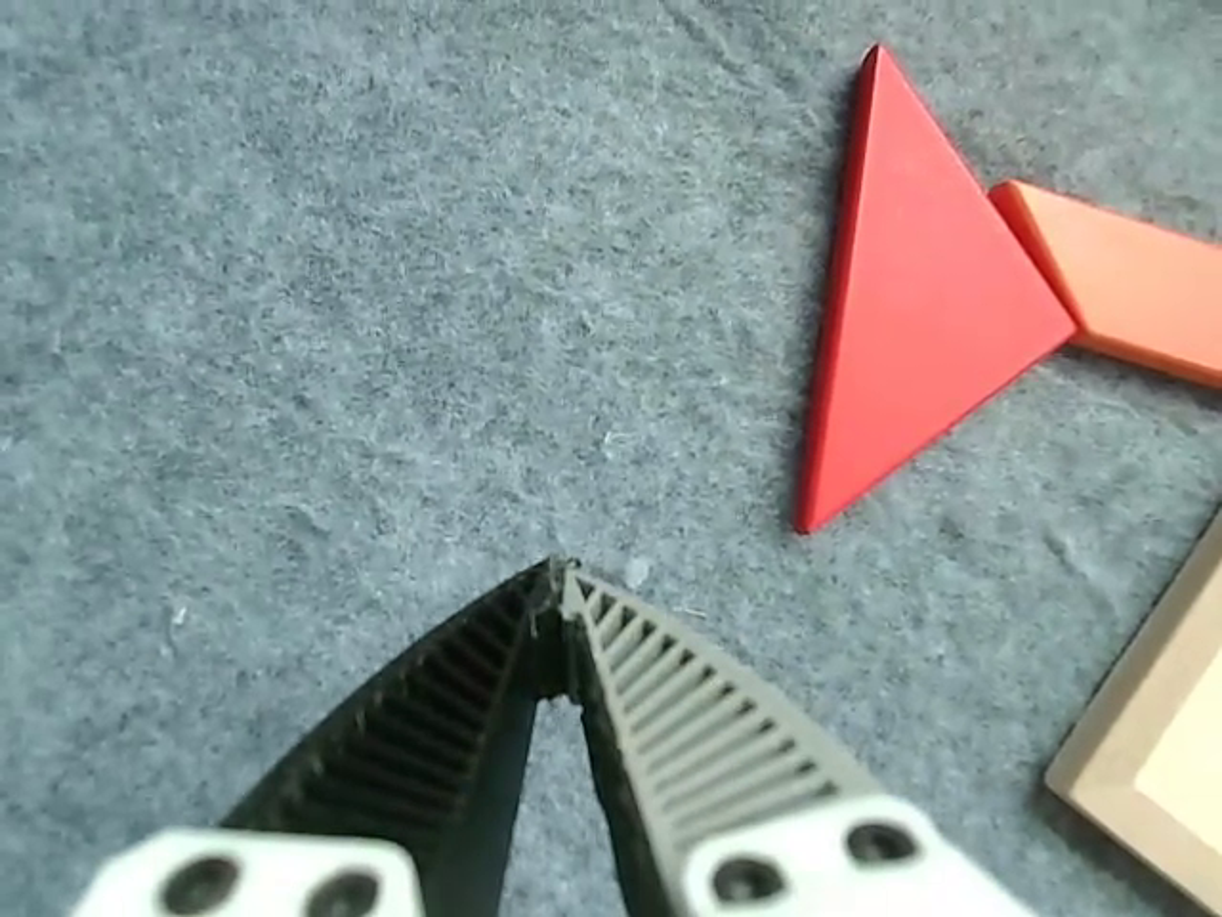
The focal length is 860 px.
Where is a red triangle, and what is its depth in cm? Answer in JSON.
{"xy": [944, 310], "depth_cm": 16.4}
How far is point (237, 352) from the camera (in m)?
0.160
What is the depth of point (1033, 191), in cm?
16.7
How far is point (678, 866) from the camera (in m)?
0.076
